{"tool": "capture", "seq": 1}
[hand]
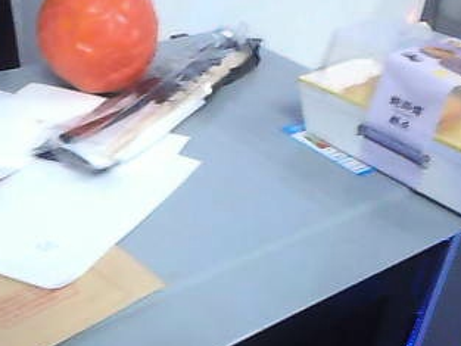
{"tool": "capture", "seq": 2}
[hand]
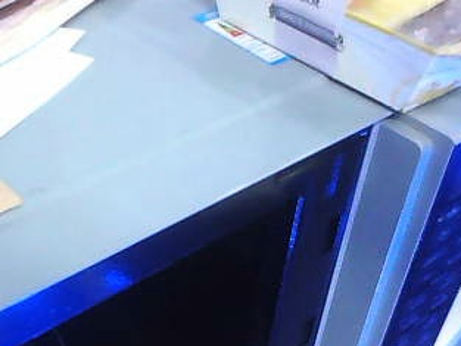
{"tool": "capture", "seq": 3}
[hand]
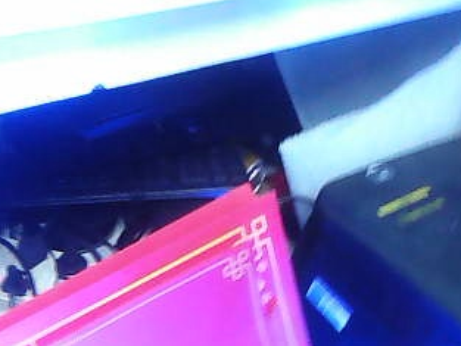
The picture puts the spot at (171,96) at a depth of 0.85 metres.
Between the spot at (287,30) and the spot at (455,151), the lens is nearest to the spot at (287,30).
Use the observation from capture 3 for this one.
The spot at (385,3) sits 0.60 metres from the camera.
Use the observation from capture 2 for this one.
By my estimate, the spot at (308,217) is 0.31 metres from the camera.
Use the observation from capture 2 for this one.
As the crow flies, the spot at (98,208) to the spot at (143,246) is 0.02 metres.
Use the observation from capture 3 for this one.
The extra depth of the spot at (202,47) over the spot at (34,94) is 0.07 metres.
